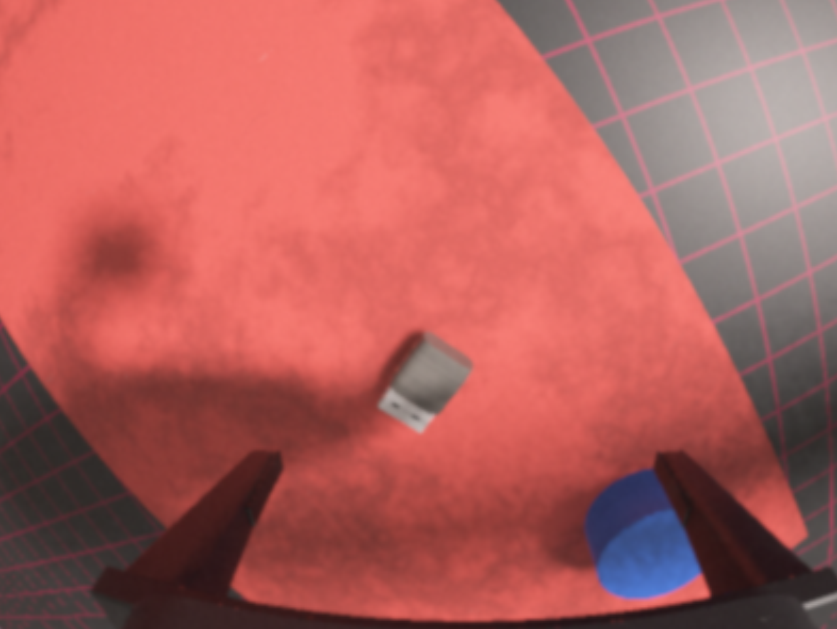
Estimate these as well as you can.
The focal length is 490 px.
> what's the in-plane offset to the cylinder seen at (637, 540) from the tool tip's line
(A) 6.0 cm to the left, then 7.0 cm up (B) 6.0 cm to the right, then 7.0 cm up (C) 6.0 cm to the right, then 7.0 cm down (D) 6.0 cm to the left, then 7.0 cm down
C
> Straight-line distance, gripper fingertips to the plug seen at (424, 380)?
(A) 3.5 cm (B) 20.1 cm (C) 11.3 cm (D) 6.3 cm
D
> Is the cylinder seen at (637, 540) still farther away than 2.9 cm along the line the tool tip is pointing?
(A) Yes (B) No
A
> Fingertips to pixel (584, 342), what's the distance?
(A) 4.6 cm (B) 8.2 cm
B
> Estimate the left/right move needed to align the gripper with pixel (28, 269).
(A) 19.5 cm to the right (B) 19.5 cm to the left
B
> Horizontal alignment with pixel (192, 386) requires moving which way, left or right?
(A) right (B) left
B
